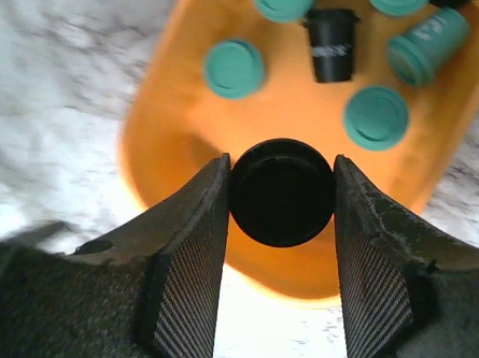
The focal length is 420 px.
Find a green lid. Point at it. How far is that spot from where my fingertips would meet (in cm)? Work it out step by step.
Where the fingertips would meet: at (272, 169), depth ≈ 14.9 cm
Green lid: at (376, 116), depth ≈ 23.2 cm
Forward = object depth - fingertip depth = 23.2 - 14.9 = 8.3 cm
Right of the fingertips ≈ 5.4 cm
Down from the fingertips ≈ -1.9 cm
Distance = √(forward² + right² + down²) = √(8.3² + 5.4² + (-1.9)²) = 10.1 cm
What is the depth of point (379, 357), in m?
0.074
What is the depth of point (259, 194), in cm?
13.6
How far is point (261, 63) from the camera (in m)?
0.250
